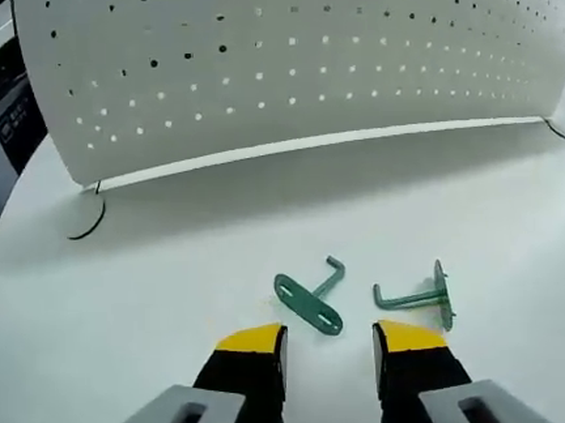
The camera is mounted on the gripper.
farther target (point (279, 122), point (202, 328)) = point (279, 122)
d(point (386, 285), the large white pegboard at (292, 8)) (cm) = 20
3D dist point (177, 159) to point (145, 50) (cm) = 10
